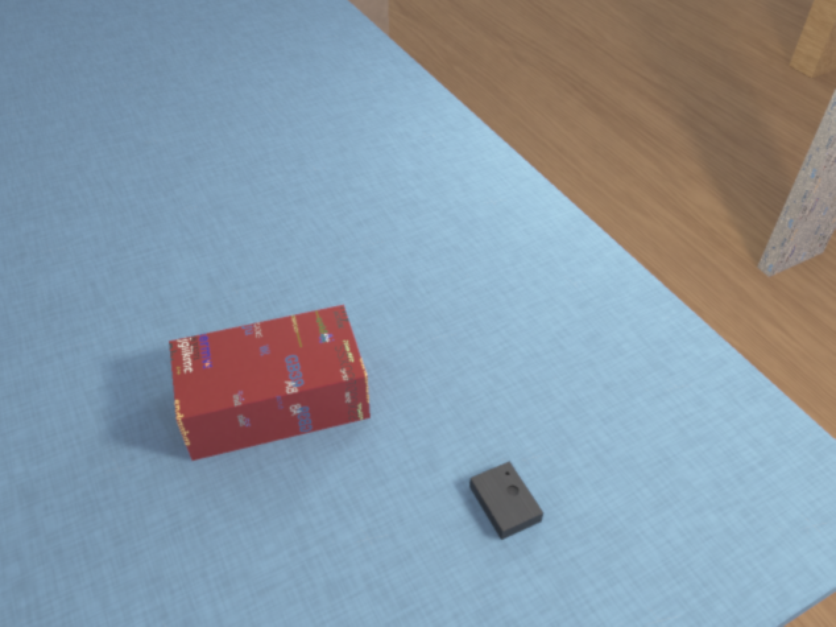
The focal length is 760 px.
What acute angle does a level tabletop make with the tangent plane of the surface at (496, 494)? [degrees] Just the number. 0
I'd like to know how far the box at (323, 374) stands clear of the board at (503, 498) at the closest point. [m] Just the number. 0.13
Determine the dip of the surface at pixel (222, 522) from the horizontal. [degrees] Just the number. 0
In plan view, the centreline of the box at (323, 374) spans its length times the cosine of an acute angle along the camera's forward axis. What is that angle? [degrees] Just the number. 73
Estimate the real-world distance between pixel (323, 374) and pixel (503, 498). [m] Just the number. 0.21
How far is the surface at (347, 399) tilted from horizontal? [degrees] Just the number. 90
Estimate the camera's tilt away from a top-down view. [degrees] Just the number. 44
